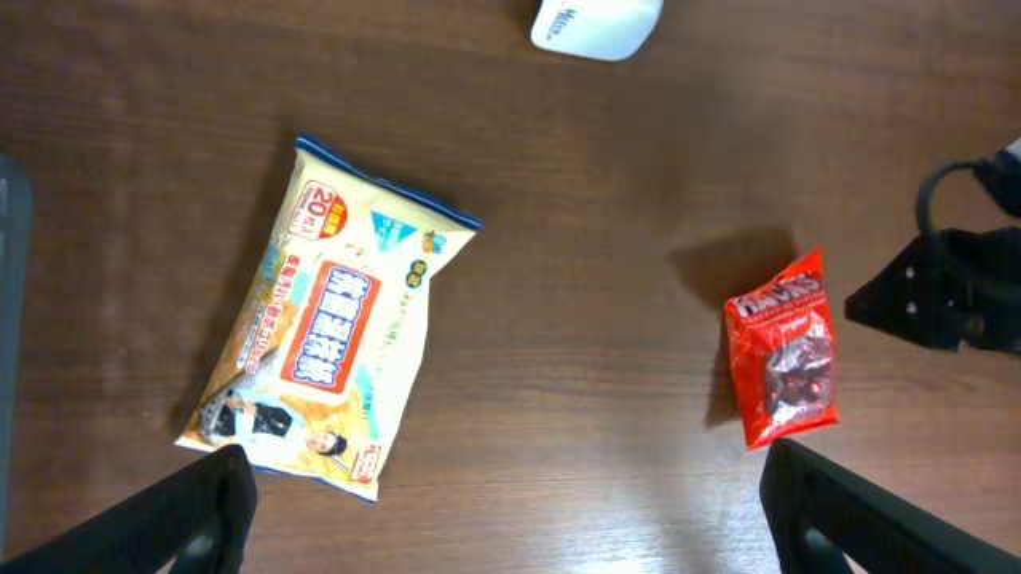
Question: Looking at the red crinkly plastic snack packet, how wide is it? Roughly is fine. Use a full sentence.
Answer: Measured across, the red crinkly plastic snack packet comes to 9 centimeters.

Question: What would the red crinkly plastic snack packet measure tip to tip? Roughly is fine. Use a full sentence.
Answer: Measured end to end, the red crinkly plastic snack packet is approximately 13 centimeters.

